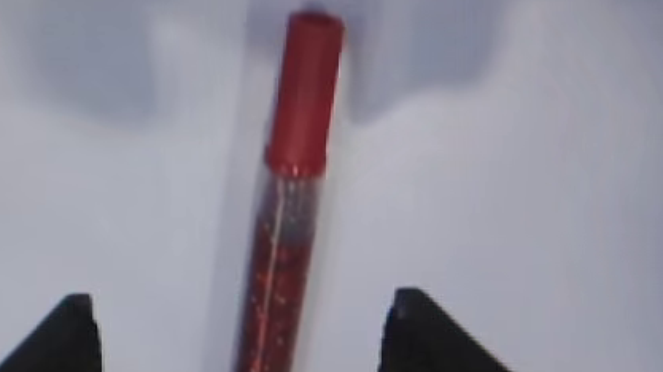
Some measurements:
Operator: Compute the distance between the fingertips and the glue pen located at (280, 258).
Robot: 5.4 cm
